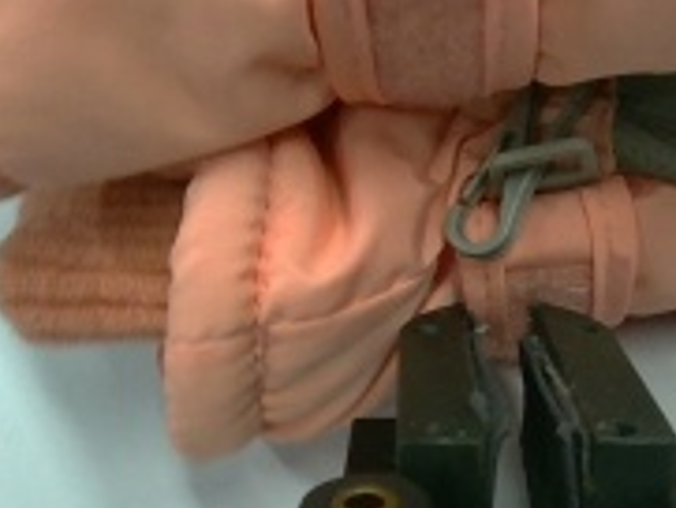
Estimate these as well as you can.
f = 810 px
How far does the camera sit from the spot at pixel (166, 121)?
10 cm
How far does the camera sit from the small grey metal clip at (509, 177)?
10 cm
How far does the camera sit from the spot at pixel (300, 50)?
10 cm
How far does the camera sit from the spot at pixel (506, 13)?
10 cm
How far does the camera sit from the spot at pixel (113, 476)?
14 cm
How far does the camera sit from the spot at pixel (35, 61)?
10 cm
